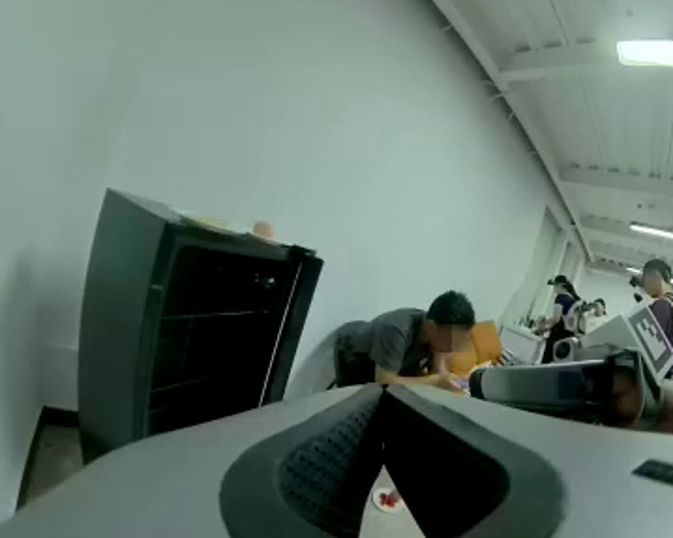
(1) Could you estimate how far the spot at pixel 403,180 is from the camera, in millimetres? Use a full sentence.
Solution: Along the camera's viewing axis, the spot at pixel 403,180 is 1657 mm out.
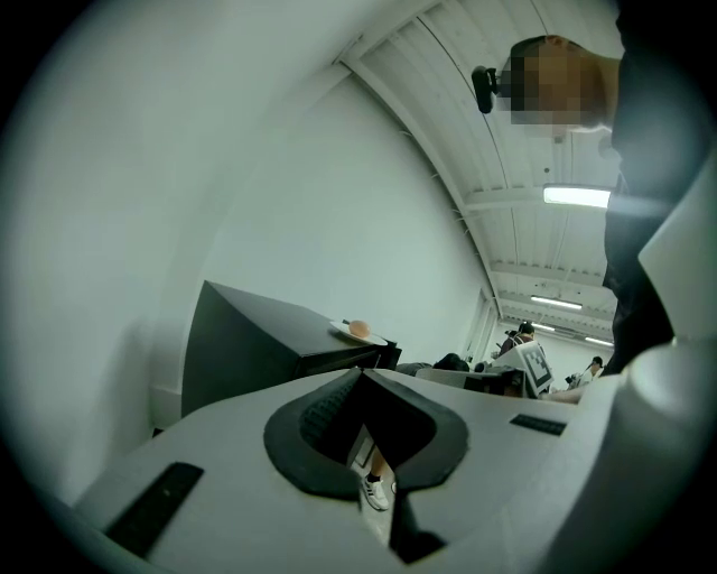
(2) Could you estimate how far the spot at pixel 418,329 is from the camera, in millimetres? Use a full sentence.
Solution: Along the camera's viewing axis, the spot at pixel 418,329 is 1783 mm out.
